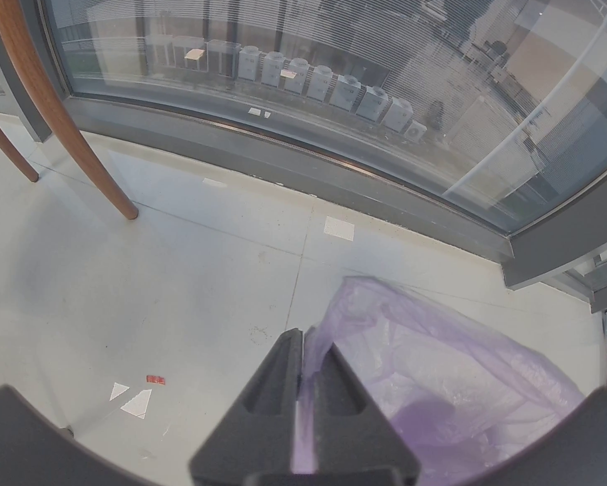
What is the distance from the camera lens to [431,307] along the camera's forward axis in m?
0.425

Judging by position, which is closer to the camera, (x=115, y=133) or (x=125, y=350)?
(x=125, y=350)

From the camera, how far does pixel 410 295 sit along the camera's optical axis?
0.423m

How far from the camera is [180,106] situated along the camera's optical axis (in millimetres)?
393

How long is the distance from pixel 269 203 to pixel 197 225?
0.467 ft

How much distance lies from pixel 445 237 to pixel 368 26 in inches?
18.81

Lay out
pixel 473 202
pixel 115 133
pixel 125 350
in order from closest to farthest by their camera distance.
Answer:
pixel 125 350, pixel 115 133, pixel 473 202

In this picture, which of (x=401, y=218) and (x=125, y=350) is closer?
(x=125, y=350)

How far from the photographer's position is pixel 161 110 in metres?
0.381

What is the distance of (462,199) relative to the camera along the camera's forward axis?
494 millimetres

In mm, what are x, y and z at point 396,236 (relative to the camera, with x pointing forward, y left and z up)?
(475, -211, 13)

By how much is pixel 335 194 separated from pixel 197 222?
0.273 m

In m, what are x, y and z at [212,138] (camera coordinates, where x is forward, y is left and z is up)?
(0.386, 0.185, 0.210)

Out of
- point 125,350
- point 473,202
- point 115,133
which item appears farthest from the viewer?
point 473,202

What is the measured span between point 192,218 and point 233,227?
0.260 ft

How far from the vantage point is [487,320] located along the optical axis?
45.9cm

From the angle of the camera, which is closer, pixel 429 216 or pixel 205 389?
pixel 205 389

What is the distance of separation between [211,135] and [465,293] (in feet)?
2.295

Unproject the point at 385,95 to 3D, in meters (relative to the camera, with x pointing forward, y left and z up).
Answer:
(0.366, -0.169, 0.295)

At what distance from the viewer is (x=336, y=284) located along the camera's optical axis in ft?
1.286

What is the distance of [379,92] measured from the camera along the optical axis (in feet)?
1.194

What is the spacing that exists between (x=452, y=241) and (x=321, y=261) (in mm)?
359

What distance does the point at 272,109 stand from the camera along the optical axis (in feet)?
1.478
